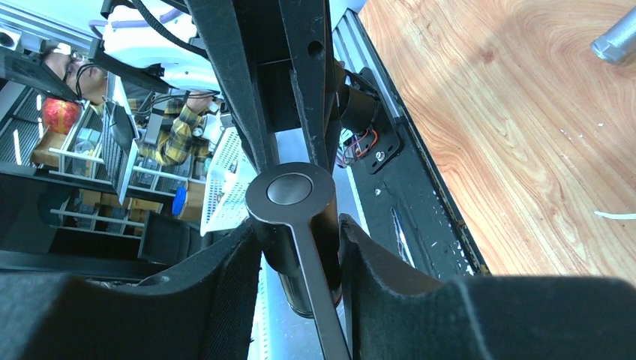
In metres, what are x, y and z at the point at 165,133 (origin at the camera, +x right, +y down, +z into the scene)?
(-0.607, -0.179, 1.304)

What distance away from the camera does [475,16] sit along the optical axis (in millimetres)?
387

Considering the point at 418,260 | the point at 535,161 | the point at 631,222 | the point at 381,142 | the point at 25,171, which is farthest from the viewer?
the point at 25,171

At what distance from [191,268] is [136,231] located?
5.013m

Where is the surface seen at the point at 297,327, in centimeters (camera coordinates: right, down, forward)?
(-3.1, 26.2, 56.4)

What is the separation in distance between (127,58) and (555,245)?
51.9cm

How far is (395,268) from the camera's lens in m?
0.083

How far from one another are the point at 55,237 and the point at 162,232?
77.52 inches

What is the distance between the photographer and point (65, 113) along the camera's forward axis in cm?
376.3

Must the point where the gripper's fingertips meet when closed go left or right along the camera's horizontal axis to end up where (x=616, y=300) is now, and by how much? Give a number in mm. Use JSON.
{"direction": "right", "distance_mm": 37}

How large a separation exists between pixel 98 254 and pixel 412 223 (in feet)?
16.075

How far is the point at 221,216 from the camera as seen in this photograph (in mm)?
867

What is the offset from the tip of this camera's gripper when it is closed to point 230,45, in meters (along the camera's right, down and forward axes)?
(-0.034, -0.082, 0.003)

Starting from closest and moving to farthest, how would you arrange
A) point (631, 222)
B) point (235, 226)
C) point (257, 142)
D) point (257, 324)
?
point (257, 142)
point (631, 222)
point (257, 324)
point (235, 226)

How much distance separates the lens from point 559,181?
26.7 centimetres

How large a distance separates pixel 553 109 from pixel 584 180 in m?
0.071

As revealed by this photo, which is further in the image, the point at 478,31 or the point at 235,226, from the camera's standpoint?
the point at 235,226

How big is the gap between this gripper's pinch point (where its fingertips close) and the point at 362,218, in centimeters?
33.7

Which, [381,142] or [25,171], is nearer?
[381,142]

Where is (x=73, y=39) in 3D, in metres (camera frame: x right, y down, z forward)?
(-0.484, -0.278, 0.640)

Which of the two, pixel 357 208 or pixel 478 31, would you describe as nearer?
pixel 478 31

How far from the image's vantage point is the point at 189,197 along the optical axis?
3.976 metres

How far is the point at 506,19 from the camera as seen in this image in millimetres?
348

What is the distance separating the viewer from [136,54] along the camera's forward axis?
1.352 ft

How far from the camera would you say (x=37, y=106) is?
153.93 inches

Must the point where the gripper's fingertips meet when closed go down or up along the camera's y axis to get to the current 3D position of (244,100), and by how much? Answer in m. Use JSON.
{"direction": "up", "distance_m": 0.057}

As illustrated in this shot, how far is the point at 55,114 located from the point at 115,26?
4376mm
